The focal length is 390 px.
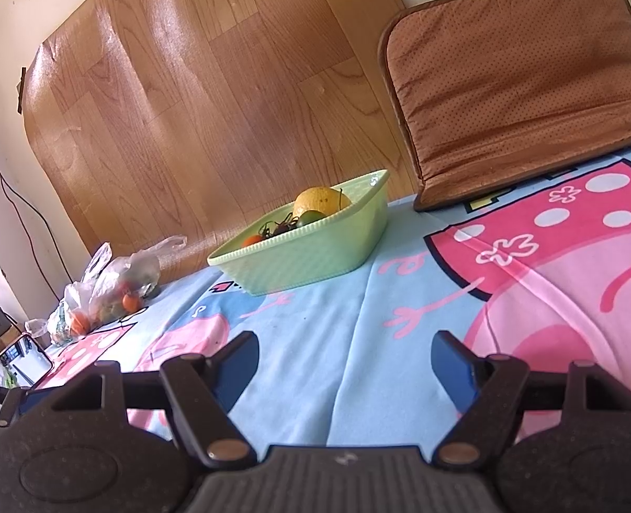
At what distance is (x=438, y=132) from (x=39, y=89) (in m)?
0.755

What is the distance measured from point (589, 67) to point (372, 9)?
29.6 centimetres

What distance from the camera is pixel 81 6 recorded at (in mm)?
499

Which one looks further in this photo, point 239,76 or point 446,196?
point 239,76

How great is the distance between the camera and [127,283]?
1.897 ft

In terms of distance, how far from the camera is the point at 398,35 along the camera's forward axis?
42.8cm

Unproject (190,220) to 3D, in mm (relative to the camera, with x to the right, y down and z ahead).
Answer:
(-216, -61, 649)

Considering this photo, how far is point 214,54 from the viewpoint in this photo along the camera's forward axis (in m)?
0.491

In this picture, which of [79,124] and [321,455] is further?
[79,124]

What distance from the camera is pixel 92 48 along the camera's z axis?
53.2cm

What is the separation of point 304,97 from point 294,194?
0.147m

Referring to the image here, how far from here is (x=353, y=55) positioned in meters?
0.461

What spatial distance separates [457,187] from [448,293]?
18.9 centimetres

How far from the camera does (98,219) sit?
2.320 ft

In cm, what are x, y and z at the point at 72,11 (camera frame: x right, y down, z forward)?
(-46.2, -44.6, 51.2)

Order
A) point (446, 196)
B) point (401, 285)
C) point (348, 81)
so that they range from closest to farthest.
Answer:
point (401, 285), point (446, 196), point (348, 81)

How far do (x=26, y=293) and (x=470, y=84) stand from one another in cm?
95.2

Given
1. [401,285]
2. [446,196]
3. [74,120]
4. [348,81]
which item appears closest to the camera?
[401,285]

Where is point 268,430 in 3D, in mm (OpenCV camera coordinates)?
(-26, 90, 188)

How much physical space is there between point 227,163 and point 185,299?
0.225m

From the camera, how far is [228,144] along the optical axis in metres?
0.559

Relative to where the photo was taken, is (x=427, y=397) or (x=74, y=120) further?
(x=74, y=120)

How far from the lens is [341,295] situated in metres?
0.295
